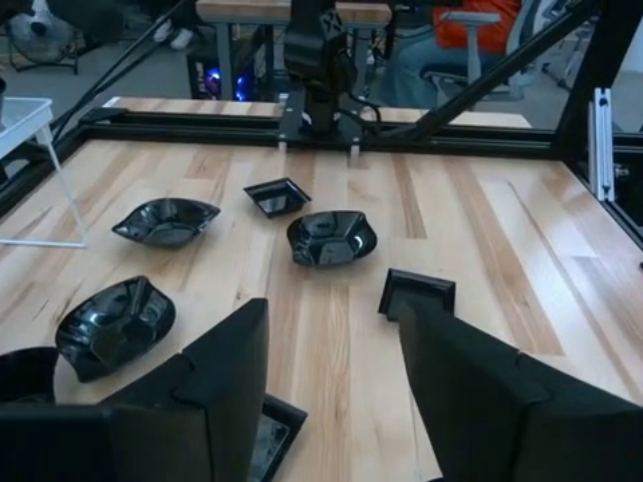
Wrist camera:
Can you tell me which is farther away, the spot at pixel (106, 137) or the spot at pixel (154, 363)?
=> The spot at pixel (106, 137).
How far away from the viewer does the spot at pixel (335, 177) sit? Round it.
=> ~59 cm.
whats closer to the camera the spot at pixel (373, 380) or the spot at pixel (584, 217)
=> The spot at pixel (373, 380).
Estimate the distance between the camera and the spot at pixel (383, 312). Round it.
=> ~38 cm.
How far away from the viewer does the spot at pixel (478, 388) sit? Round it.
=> ~7 cm.
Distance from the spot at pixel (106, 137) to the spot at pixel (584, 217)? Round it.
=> ~67 cm.
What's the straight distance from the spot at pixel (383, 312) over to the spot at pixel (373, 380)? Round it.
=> ~7 cm.
